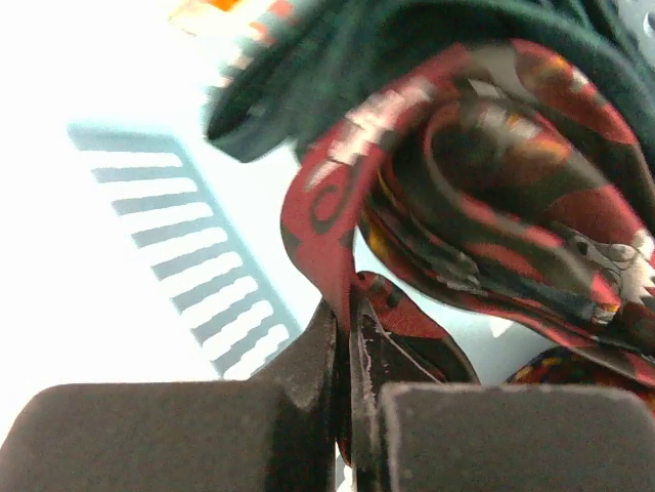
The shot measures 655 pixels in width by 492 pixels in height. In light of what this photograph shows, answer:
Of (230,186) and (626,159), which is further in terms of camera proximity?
(230,186)

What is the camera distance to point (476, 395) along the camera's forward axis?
33 mm

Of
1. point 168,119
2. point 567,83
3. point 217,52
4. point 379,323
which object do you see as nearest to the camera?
point 379,323

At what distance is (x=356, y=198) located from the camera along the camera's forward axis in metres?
0.119

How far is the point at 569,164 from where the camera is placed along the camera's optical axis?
14.1cm

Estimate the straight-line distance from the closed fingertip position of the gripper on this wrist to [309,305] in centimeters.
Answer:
9.6

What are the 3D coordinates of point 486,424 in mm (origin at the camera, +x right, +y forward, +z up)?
(11, 31, -13)

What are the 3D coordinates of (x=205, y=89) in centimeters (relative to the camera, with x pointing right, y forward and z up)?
(-5.7, 21.2, 7.4)

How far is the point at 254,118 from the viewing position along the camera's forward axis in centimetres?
21.8

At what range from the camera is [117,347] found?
277 millimetres

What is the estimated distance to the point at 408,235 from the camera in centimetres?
16.9

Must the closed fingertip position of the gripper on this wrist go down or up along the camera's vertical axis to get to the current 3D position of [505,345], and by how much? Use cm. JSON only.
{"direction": "down", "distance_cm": 3.1}

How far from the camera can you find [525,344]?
0.720 feet

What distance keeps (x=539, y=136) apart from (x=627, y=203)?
4.2 cm

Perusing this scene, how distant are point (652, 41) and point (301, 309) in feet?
0.628

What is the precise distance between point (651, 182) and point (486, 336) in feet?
0.358

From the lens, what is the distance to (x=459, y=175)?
15.6 centimetres

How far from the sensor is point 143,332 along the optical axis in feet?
0.891

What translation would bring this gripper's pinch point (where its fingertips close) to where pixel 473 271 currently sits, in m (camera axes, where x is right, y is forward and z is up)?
(0.049, 0.018, 0.010)

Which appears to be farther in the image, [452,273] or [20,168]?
[20,168]

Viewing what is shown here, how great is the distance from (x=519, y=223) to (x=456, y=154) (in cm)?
3.4

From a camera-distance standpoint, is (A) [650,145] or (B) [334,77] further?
(B) [334,77]

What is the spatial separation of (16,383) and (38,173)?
0.140m

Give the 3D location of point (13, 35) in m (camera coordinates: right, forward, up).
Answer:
(-0.180, 0.263, 0.121)

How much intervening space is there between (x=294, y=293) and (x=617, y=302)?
0.500 ft

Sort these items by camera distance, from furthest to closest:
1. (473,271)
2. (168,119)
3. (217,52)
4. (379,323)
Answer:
(168,119)
(217,52)
(473,271)
(379,323)

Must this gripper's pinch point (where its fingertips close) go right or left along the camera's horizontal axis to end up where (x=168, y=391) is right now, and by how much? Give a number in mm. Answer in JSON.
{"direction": "left", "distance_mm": 19}
